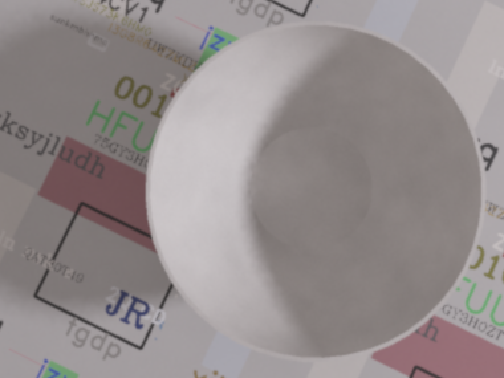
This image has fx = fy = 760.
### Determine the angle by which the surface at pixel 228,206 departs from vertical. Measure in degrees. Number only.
40

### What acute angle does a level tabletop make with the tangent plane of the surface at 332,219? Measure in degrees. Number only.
0

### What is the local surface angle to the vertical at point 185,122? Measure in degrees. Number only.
26

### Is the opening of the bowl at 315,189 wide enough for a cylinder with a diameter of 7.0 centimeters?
yes

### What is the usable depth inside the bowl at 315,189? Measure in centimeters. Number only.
6.2

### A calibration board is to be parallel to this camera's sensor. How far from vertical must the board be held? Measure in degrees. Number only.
87

